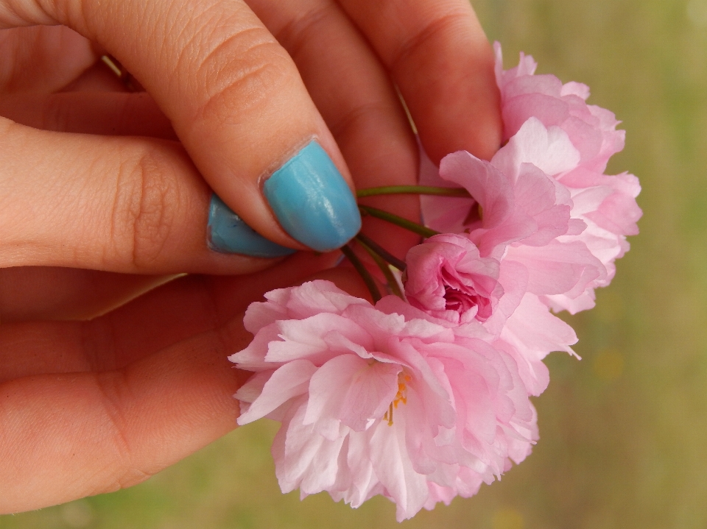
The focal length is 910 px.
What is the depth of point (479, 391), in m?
0.10
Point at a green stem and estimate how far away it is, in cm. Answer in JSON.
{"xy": [413, 191], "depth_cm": 12.4}
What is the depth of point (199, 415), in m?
0.12
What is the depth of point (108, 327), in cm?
14.8
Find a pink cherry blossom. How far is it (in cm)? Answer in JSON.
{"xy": [382, 398], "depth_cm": 10.5}
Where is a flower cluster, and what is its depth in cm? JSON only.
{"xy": [447, 316], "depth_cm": 10.3}
